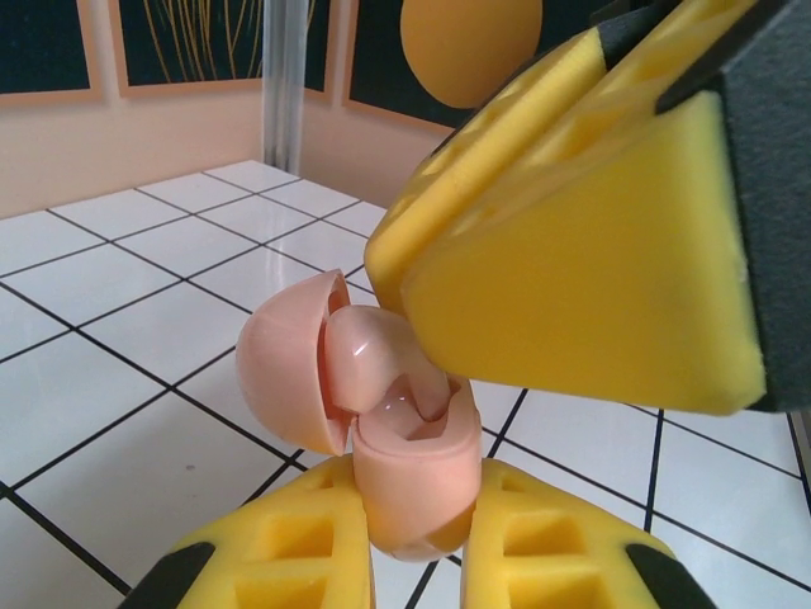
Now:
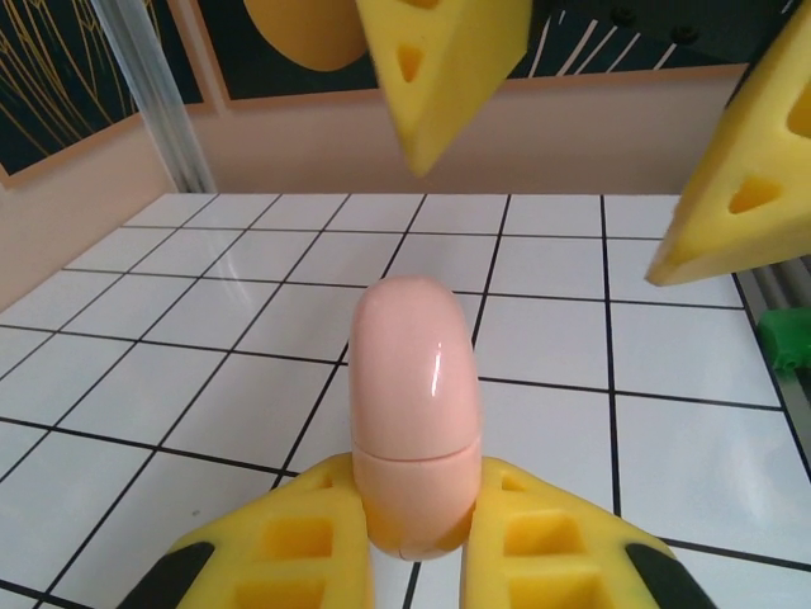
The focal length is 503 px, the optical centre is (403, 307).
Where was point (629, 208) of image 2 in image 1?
hidden
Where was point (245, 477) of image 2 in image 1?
[249, 450]
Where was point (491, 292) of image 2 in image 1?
hidden
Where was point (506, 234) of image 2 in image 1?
hidden
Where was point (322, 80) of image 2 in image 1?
[441, 113]
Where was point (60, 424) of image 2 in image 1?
[83, 327]
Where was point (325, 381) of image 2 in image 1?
hidden
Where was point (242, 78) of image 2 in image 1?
[368, 84]
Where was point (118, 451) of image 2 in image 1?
[132, 376]
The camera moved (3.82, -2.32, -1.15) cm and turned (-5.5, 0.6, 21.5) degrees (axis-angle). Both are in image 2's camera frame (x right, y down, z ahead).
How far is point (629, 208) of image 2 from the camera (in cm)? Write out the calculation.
Same point in image 1: hidden, so can't triangulate
Depth ≈ 51.9 cm
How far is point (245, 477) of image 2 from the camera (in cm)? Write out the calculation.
Same point in image 1: (249, 450)
Lens distortion: small
With the camera's turn undone = (249, 450) rotated by (5.5, -0.6, -21.5) degrees = (300, 446)
Disparity in x = 300 - 245 = 55 px
Pixels from centre = 300 - 403 = -103 px
Depth = (focal length × move right - pixels from centre × move ahead) / disparity = (503 × 3.82 - (-103) × (-1.15)) / 55 = (1921.46 - 118.45) / 55 = 1803.01 / 55 = 32.8 cm
